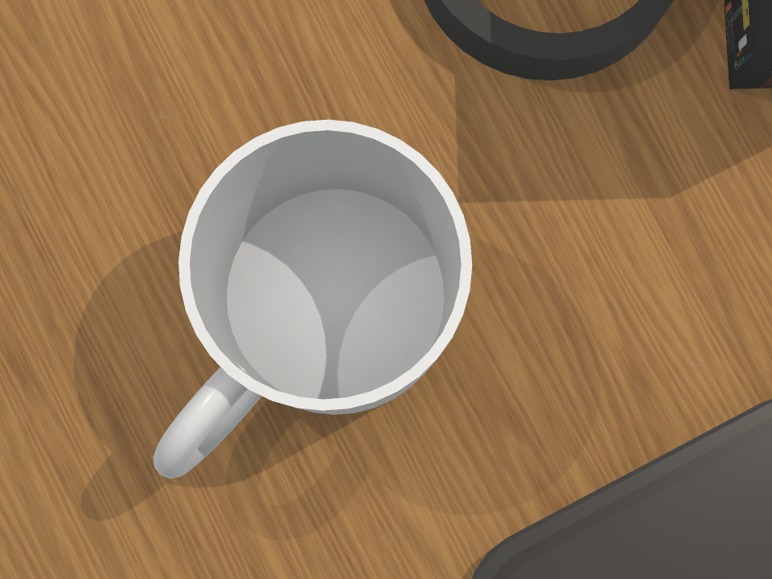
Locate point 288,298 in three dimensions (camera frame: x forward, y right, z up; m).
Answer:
(0.412, -0.033, -0.003)

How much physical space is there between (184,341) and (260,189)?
0.067 meters

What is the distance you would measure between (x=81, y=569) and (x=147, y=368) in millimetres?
70

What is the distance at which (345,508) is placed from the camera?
0.408 meters

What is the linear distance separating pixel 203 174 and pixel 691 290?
17.2 cm

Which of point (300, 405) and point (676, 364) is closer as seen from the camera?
point (300, 405)

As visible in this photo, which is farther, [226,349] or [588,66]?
[588,66]

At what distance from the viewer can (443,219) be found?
35.3 cm

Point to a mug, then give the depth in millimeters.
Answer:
(316, 278), 413 millimeters

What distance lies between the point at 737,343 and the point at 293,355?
151mm

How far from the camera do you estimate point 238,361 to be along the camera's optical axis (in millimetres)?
361

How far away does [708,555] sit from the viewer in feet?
1.326

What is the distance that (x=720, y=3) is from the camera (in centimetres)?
42.9

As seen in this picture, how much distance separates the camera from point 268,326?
41.1 cm

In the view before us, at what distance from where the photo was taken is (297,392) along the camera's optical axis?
408mm

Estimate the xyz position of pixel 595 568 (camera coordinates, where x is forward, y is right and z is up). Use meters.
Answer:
(0.403, 0.069, -0.092)

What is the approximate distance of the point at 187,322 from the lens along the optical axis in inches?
16.32

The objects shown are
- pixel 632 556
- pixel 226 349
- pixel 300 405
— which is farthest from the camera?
pixel 632 556
